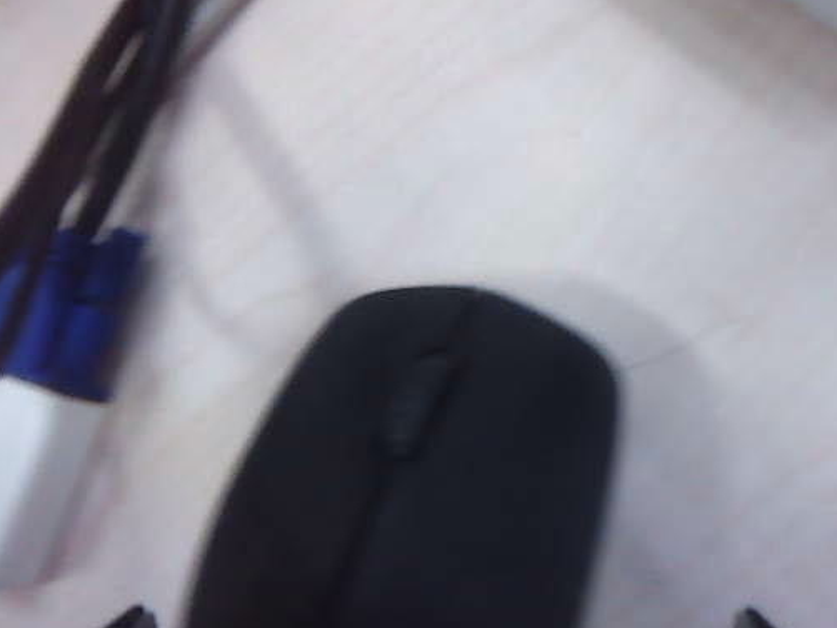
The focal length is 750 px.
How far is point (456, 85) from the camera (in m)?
0.16
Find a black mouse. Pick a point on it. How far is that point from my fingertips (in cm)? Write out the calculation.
Where the fingertips would meet: at (440, 619), depth ≈ 9.5 cm
Black mouse: at (397, 557), depth ≈ 10.6 cm
Forward = object depth - fingertip depth = 10.6 - 9.5 = 1.1 cm
Right of the fingertips ≈ -0.7 cm
Down from the fingertips ≈ -0.4 cm
Distance = sqrt(forward^2 + right^2 + down^2) = sqrt(1.1^2 + (-0.7)^2 + (-0.4)^2) = 1.4 cm
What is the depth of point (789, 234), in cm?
13.6
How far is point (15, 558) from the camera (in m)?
0.15
